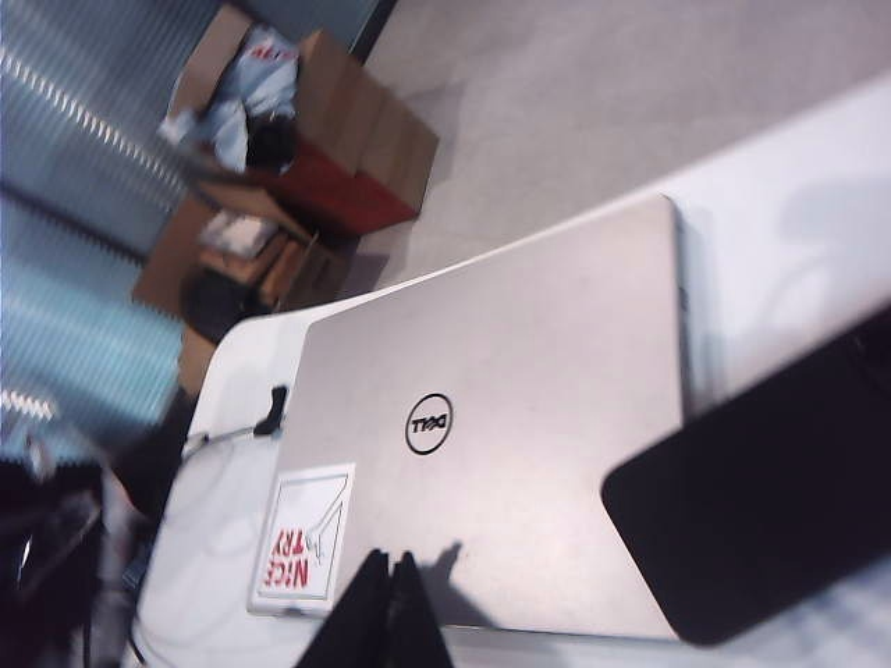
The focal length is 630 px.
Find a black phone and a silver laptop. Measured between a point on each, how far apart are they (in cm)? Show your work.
Black phone: at (759, 504), depth: about 25.1 cm
Silver laptop: at (483, 390), depth: about 38.1 cm
Difference across the image: about 10.8 cm
Depth difference = 38.1 - 25.1 = 13.0 cm
Total distance = sqrt(difference across the image^2 + depth difference^2) = sqrt(10.8^2 + 13.0^2) = 16.9 cm
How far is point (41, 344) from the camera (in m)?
2.039
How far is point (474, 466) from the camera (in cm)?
36.2
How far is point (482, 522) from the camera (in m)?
0.342
